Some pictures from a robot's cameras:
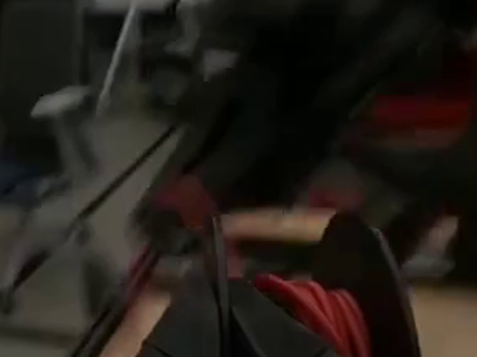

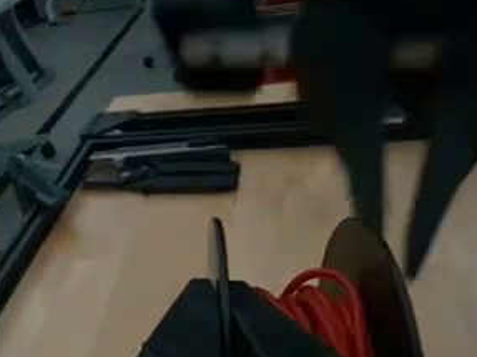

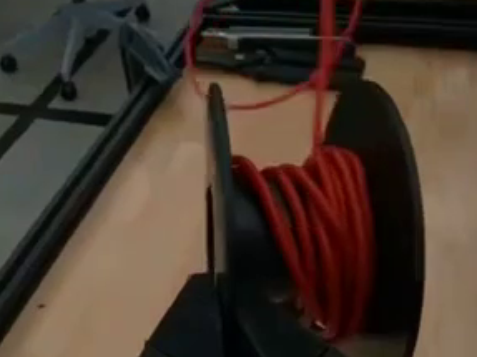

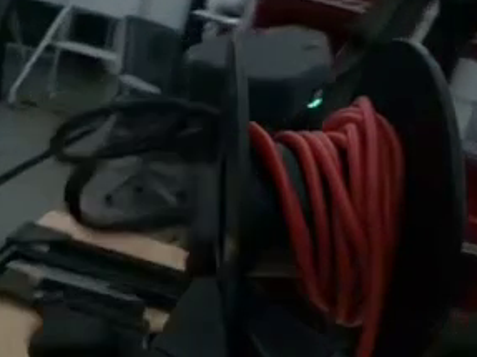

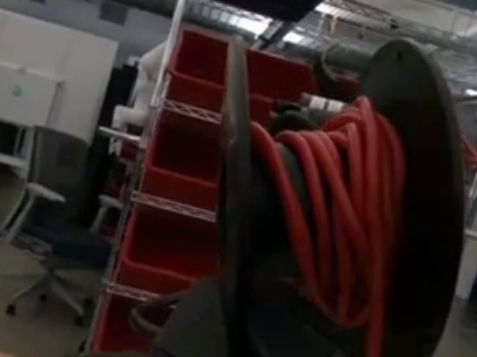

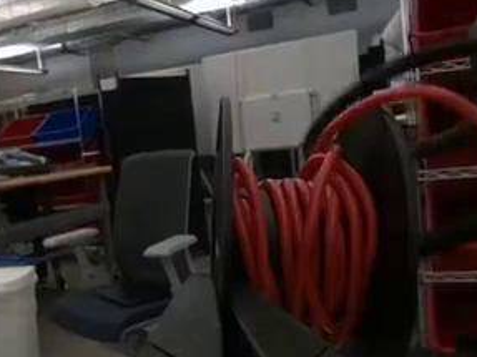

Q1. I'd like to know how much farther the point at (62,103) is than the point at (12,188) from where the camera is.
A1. ~6.2 feet.

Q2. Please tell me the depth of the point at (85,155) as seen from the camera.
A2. ~15.6 feet.

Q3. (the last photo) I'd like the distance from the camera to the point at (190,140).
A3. ~16.0 feet.

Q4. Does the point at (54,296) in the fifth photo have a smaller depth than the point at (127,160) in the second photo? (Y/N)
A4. N.

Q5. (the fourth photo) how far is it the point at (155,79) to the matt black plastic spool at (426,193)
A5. ~10.4 feet.

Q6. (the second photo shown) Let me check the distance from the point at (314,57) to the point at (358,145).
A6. ~0.1 feet.

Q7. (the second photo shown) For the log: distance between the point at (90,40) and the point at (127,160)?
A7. ~11.9 feet.

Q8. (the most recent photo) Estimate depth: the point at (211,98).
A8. ~17.1 feet.

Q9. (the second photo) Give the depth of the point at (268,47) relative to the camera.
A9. ~0.7 feet.

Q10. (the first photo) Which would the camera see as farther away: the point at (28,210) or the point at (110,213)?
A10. The point at (110,213).

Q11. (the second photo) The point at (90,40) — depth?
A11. ~12.9 feet.

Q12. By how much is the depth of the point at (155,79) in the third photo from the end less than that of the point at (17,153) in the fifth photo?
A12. 5.3 feet.

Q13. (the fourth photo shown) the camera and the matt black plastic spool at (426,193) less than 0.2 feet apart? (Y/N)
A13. N.

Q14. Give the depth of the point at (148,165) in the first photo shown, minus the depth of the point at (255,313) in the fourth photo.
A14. 11.3 feet.

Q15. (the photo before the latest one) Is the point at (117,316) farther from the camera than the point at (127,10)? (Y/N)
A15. N.

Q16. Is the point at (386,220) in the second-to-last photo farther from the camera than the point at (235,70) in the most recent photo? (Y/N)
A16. N.

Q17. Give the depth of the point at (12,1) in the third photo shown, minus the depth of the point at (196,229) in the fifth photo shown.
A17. 2.2 feet.

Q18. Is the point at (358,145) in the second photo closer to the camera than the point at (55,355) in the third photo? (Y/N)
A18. Y.

